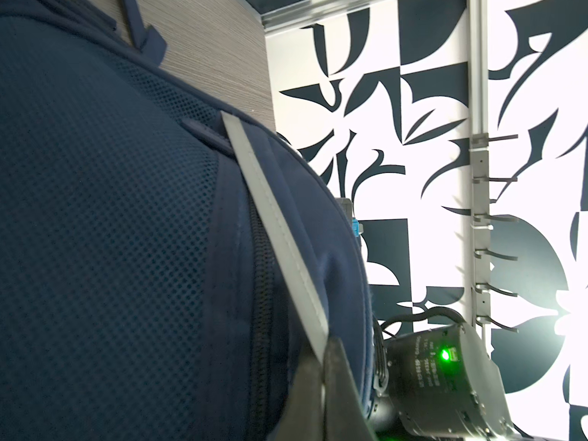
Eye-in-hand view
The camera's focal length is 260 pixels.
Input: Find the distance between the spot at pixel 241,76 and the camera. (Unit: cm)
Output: About 50.5 centimeters
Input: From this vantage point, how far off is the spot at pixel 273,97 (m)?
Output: About 0.669 meters
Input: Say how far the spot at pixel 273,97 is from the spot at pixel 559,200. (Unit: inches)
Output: About 26.9 inches
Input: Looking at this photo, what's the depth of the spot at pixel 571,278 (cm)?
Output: About 49.4 centimeters
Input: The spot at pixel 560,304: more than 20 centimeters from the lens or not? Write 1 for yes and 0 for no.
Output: 1
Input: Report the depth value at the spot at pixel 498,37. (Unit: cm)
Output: About 45.9 centimeters
